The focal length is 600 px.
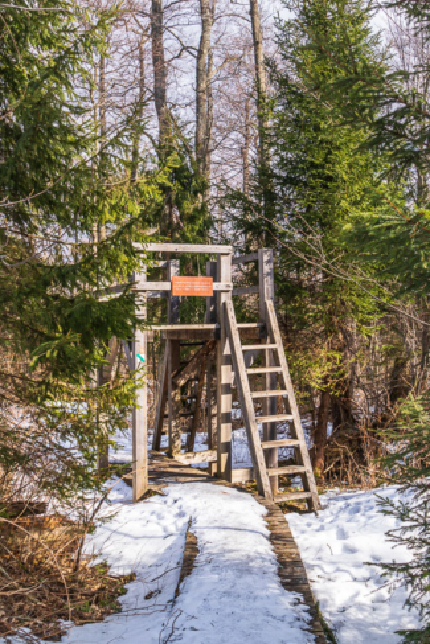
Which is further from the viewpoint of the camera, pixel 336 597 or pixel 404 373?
pixel 404 373

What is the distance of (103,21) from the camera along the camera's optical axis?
5116 mm

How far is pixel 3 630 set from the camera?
4496 millimetres

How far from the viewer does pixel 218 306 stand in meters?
8.57

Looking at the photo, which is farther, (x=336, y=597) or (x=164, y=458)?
(x=164, y=458)

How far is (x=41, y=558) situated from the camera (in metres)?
5.44

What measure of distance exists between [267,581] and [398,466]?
161 cm

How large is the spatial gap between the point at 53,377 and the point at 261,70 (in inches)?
428

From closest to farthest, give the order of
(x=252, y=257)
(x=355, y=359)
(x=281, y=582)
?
1. (x=281, y=582)
2. (x=252, y=257)
3. (x=355, y=359)

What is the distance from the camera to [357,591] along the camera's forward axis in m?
5.50

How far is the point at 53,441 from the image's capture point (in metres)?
5.50

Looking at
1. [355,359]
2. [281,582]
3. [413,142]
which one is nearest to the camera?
[413,142]

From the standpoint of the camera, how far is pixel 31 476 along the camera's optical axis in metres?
5.13

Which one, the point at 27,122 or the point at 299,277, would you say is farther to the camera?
the point at 299,277

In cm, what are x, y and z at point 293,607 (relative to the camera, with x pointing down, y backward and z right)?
(207, -440, 57)

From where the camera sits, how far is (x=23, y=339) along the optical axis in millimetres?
5069

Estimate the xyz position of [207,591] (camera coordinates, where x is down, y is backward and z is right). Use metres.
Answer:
(2.06, -4.65, -0.06)

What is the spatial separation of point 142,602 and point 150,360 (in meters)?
11.8

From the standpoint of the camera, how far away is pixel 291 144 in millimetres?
10096

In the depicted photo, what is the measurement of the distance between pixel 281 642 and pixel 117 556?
3089 mm

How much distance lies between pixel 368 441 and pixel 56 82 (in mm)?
7748

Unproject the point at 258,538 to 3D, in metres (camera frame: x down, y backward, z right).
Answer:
(2.06, -5.75, 0.42)

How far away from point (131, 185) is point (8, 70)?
1.41 metres
